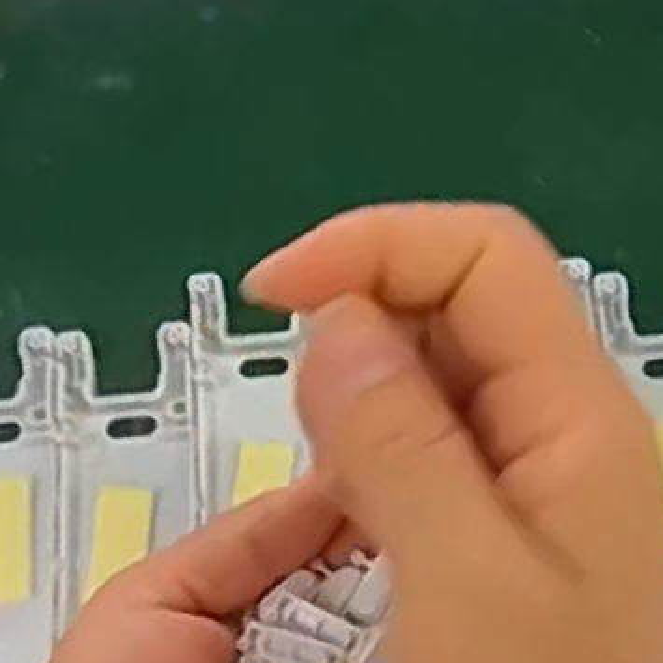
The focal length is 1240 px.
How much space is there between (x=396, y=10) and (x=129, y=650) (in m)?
0.23

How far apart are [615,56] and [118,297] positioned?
0.571 feet

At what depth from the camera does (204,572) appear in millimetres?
270

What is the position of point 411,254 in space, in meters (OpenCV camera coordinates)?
(0.014, -0.013, 0.212)

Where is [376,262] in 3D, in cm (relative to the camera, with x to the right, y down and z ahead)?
(0.8, -1.2, 21.3)

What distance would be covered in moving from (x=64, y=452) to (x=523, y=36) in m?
0.19

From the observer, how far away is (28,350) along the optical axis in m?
0.36

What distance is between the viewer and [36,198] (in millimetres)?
403

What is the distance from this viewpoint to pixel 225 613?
0.895 feet

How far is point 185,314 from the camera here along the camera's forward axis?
364mm

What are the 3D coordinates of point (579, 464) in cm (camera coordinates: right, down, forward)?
(3.9, 2.1, 19.2)

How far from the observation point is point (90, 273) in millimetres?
391

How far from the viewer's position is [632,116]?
38.8 centimetres

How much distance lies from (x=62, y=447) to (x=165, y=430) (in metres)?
0.03

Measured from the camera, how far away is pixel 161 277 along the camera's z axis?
386 millimetres

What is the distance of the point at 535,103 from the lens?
0.39m
